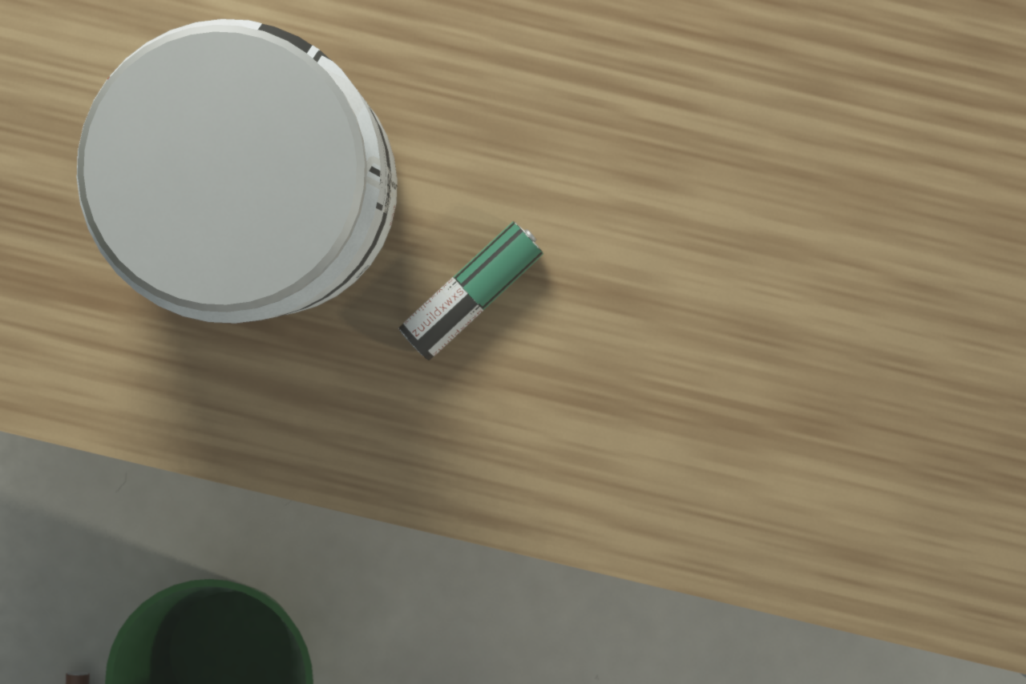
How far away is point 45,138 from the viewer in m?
0.770

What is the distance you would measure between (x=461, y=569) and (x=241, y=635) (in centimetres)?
10.2

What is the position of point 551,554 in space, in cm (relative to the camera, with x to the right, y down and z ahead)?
(1.2, 6.8, 77.5)

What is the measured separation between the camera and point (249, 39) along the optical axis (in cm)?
63.3

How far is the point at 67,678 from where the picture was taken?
1.075m

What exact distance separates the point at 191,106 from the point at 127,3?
148 mm

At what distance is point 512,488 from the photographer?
774mm

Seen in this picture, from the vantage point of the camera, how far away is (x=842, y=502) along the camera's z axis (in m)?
0.775

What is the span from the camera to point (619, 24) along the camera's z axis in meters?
0.770

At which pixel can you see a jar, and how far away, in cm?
(235,173), 63.4 cm

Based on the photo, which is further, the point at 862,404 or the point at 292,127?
the point at 862,404

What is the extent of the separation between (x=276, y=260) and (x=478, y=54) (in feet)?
0.526

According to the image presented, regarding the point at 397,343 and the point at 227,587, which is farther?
the point at 227,587

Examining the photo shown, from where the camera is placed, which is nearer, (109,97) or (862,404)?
(109,97)

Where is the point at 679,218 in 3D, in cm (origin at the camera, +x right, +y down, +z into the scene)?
(5.3, -3.9, 77.2)

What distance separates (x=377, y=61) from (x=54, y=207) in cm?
11.2

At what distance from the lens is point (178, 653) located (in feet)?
3.542

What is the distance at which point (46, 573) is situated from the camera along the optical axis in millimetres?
1082
